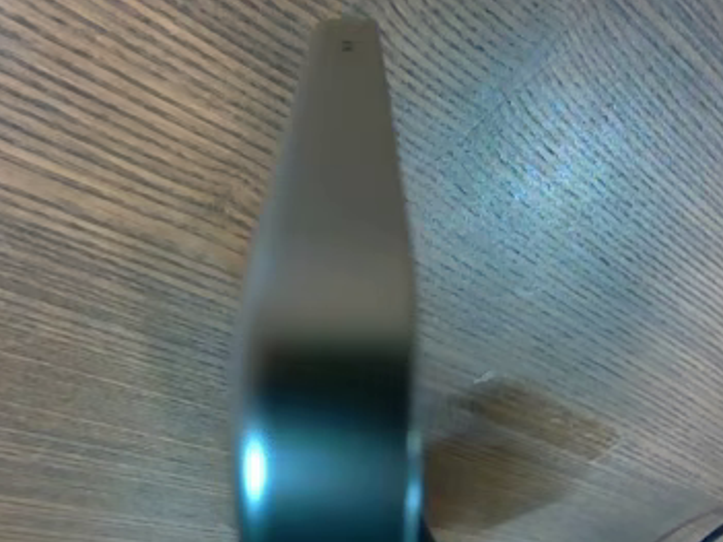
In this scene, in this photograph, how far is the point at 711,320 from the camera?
0.223 meters

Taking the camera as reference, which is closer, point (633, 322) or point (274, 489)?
point (274, 489)

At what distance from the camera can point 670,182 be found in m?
0.176

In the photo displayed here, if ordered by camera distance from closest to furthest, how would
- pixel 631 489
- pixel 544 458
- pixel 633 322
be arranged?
pixel 633 322 → pixel 544 458 → pixel 631 489

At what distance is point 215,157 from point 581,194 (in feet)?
0.302

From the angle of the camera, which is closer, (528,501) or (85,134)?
(85,134)

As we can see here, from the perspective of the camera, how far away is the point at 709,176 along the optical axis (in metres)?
0.179

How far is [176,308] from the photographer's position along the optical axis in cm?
15.2

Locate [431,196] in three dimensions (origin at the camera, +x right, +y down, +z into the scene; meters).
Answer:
(0.016, -0.017, 0.155)

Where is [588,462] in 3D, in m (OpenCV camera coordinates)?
(0.087, 0.074, 0.259)

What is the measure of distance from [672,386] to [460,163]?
144mm

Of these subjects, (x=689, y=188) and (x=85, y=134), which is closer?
(x=85, y=134)

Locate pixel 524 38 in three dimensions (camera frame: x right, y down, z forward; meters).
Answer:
(0.033, -0.047, 0.136)

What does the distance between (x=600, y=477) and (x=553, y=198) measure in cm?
15.3

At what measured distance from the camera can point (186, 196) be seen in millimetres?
135

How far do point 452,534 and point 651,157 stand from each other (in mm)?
167

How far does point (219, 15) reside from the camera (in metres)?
0.115

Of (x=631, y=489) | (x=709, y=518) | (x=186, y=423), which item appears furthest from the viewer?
(x=709, y=518)

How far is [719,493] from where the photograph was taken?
319 mm

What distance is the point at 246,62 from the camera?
122mm

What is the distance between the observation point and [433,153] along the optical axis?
0.147 metres

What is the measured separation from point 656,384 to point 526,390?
0.056 meters

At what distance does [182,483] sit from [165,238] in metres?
0.087
